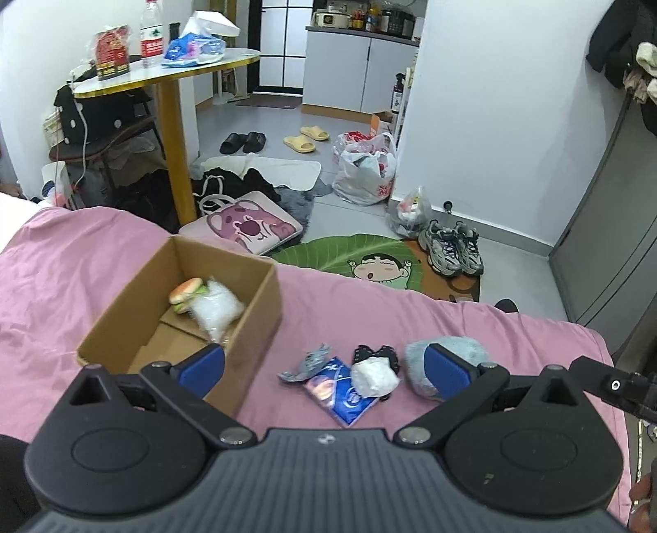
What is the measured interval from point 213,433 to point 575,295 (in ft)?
4.838

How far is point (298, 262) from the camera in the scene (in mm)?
1081

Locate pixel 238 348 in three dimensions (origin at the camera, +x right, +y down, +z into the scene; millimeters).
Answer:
(-81, 69, 272)

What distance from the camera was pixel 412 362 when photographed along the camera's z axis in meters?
0.320

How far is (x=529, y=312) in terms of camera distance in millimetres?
1030

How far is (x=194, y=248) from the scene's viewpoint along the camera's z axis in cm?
35.6

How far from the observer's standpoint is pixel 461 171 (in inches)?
45.68

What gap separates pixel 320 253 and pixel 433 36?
3.135ft

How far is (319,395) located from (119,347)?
0.237m

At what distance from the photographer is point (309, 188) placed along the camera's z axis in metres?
1.415

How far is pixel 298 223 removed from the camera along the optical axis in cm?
114.2

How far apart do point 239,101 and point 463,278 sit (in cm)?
248.7

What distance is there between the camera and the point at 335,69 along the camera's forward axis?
1.912 meters

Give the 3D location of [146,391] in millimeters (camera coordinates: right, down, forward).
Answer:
(-55, 36, 78)

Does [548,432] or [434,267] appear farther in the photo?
[434,267]

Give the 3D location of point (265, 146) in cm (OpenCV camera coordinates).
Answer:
(-36.5, -78.0, 173.0)

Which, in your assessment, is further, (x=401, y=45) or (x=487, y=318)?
(x=401, y=45)

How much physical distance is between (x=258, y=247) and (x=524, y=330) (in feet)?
2.741

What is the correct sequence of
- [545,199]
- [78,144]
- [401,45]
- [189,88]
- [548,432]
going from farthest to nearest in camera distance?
[401,45]
[189,88]
[545,199]
[78,144]
[548,432]

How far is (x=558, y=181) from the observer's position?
101.3 centimetres

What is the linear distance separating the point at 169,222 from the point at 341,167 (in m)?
0.767

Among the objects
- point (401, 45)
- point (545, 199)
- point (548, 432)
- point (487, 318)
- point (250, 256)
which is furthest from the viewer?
point (401, 45)

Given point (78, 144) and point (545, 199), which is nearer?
point (78, 144)
